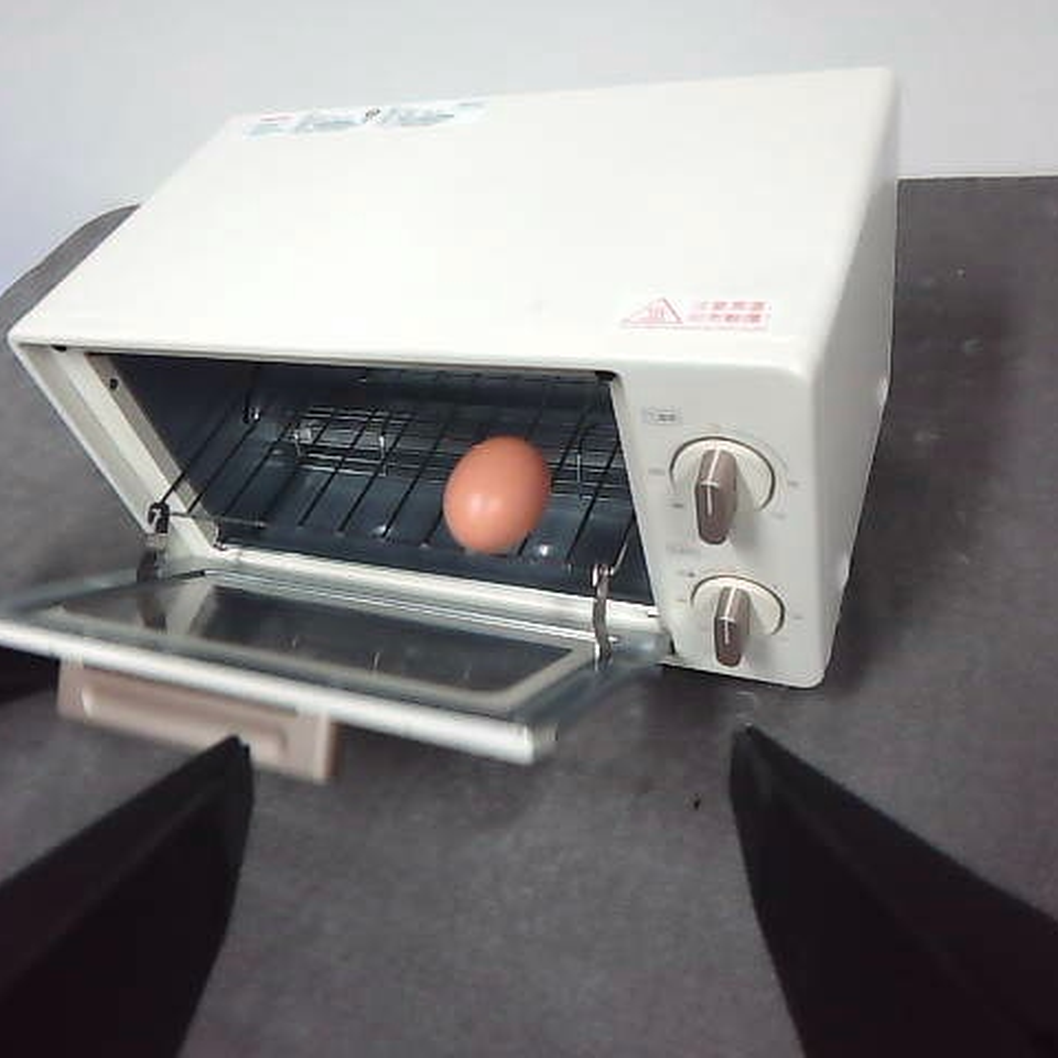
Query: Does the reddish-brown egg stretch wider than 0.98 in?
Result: Yes
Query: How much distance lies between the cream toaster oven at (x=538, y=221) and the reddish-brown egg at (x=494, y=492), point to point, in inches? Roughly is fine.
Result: 4 in
